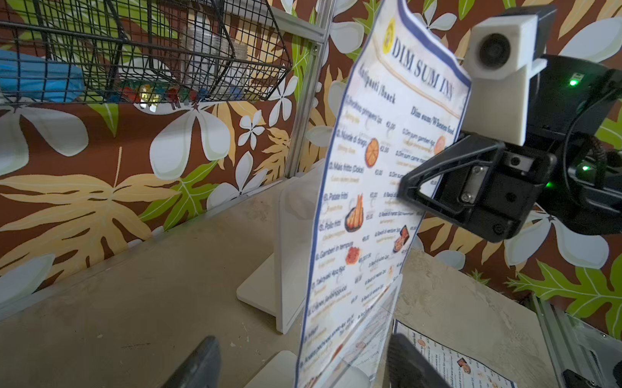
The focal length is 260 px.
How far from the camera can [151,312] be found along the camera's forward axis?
0.357 meters

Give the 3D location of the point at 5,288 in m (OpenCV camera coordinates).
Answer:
(-0.406, 0.118, 0.328)

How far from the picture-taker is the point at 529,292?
25.28 inches

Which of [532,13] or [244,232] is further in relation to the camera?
[244,232]

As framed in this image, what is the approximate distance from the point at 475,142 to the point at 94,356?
451mm

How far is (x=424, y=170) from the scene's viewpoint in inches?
6.84

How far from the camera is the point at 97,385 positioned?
274 mm

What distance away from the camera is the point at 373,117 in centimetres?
12.7

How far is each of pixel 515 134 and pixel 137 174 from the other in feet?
1.642

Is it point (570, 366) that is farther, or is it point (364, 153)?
point (570, 366)

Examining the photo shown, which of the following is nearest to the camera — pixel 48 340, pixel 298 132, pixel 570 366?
pixel 48 340

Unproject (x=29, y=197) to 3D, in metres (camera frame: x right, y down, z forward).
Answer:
(-0.354, 0.005, 0.315)

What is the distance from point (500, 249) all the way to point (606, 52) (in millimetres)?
410

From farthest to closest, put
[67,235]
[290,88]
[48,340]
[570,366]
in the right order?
[290,88] > [570,366] > [67,235] > [48,340]

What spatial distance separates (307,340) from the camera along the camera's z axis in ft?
0.453

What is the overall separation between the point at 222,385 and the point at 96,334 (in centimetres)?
17.3

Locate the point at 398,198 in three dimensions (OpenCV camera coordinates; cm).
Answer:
(5.9, 0.3, 17.4)

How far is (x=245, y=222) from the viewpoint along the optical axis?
22.88 inches

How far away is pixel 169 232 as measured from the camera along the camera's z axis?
0.511m

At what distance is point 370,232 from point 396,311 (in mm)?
392

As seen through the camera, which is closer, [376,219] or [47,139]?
[376,219]

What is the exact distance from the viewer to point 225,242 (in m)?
0.514

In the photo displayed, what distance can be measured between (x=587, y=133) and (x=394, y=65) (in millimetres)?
226
